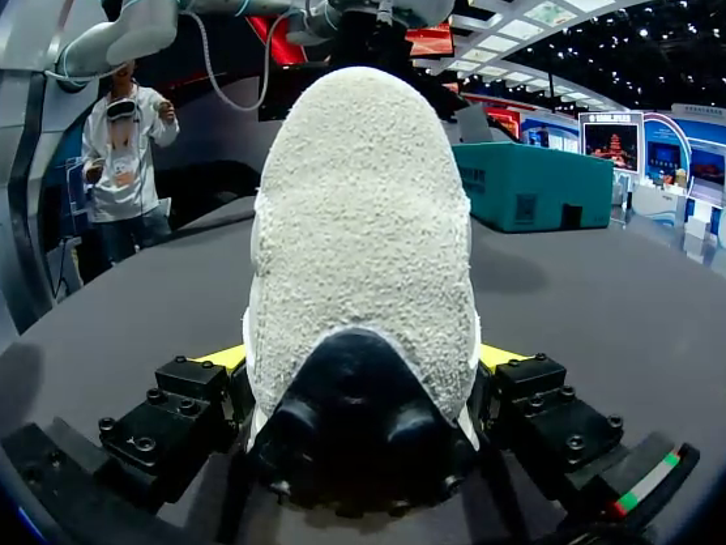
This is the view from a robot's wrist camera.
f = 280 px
Query: So how far away from us is the spot at pixel (571,299) in this picture?
1) 0.337 metres
2) 0.194 metres
Result: 2)
Query: Nearer to camera: the spot at pixel (573,124), or the spot at pixel (347,145)?
1) the spot at pixel (347,145)
2) the spot at pixel (573,124)
Result: 1)
Query: Who's farther from the camera here, the spot at pixel (530,243) or the spot at pixel (559,303)?
1) the spot at pixel (559,303)
2) the spot at pixel (530,243)
Result: 2)
Query: Which is closer to where the photo was taken from, the spot at pixel (285,156) or the spot at pixel (511,71)?
1) the spot at pixel (511,71)
2) the spot at pixel (285,156)
Result: 2)
Query: Checking: how far is the spot at pixel (559,303) from the spot at pixel (571,299)? I need it in meters.
Result: 0.017 metres
